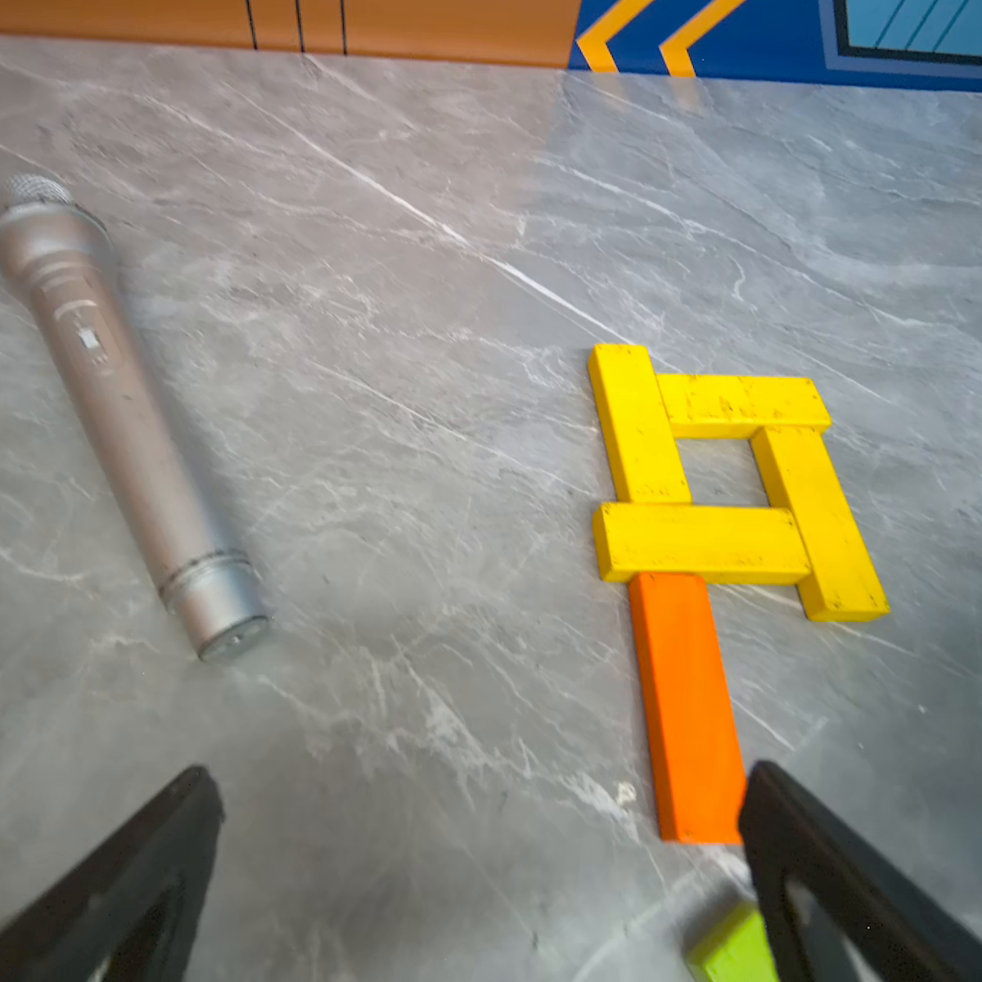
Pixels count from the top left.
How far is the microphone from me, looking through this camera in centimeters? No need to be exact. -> about 21 cm
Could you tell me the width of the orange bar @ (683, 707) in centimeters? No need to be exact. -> about 3 cm
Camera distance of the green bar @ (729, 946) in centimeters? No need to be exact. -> about 17 cm
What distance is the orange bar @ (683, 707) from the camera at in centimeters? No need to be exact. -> about 20 cm
